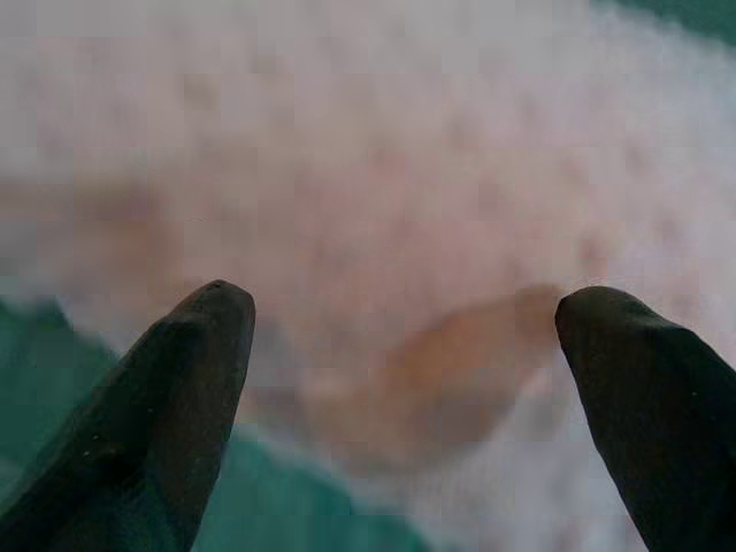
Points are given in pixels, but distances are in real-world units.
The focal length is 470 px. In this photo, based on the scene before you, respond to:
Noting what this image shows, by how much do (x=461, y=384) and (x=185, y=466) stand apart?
0.063 meters

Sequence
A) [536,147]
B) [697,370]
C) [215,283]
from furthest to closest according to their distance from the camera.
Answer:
[536,147] → [215,283] → [697,370]

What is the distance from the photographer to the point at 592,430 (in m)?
0.091

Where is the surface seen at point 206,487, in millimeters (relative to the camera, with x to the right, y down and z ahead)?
(-27, 35, 77)

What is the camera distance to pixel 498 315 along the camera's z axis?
0.361 feet

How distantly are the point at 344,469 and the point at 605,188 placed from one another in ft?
0.319

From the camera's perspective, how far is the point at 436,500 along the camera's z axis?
108 millimetres

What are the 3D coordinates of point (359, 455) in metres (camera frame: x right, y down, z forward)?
(-0.002, 0.043, 0.110)

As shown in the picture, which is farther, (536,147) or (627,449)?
(536,147)

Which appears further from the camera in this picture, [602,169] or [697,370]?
[602,169]

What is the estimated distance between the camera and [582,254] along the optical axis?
0.379 feet

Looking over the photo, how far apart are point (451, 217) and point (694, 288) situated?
62 mm

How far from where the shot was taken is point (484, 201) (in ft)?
0.383

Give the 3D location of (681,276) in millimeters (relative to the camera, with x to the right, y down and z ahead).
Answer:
(77, 1, 115)

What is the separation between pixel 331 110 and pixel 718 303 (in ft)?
0.350

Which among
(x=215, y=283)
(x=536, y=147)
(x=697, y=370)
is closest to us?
(x=697, y=370)

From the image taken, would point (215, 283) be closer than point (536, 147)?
Yes

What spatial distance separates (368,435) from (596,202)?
8.2 centimetres

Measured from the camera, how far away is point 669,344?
0.233 ft

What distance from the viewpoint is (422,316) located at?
4.33 inches

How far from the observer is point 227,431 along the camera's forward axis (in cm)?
8.8

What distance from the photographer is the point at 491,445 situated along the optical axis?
0.353 ft

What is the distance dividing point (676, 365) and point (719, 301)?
0.200ft
